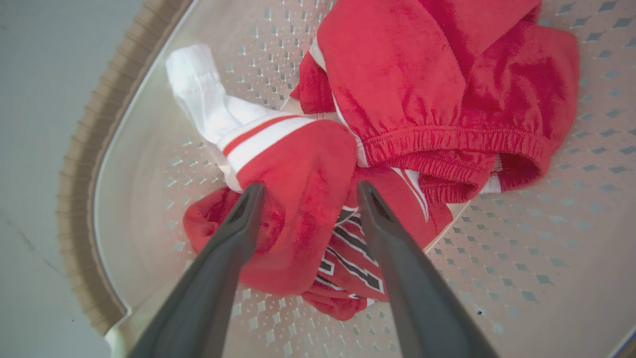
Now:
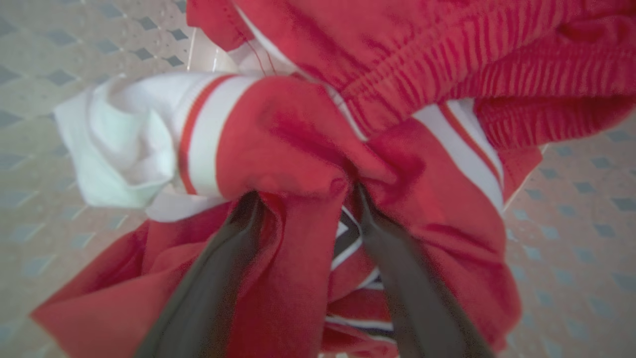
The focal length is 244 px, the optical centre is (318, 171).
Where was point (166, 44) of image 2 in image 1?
[275, 99]
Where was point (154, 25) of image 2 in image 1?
[275, 90]
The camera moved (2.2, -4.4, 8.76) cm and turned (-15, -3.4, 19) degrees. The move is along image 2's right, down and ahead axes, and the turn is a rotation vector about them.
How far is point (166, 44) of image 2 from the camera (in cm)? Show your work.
Match in image 1: (275, 99)
Lens distortion: small
With the camera's turn undone = (275, 99) rotated by (15, 3.4, -19) degrees = (251, 43)
Disparity in x = 251 - 166 = 85 px
Pixels from centre = 251 - 318 = -67 px
Depth = (focal length * move right - pixels from centre * move ahead) / disparity = (244 * 2.2 - (-67) * 8.76) / 85 = (536.8 - (-586.92)) / 85 = 1123.72 / 85 = 13.2 cm
